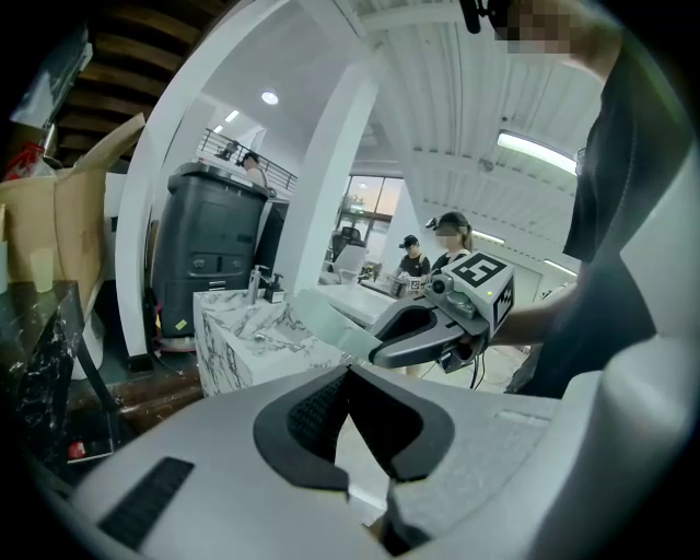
- depth of point column 289, row 182
1. 2.43 m
2. 4.96 m
3. 0.59 m
4. 1.19 m
- 2
- What's farther from the viewpoint: point column 352, row 205 or point column 364, row 138?
1. point column 364, row 138
2. point column 352, row 205
- 2
- how far away is point column 246, row 314 from the camera in this shot
1. 0.98 m
2. 0.60 m
- 2
- Which is nearest the camera out of point column 427, row 177 and point column 324, row 138?
1. point column 427, row 177
2. point column 324, row 138
- 2
- How far is it from point column 289, row 182 over to point column 246, row 314?
1. 8.78 m
2. 3.83 m
3. 5.80 m
4. 13.29 m
- 3
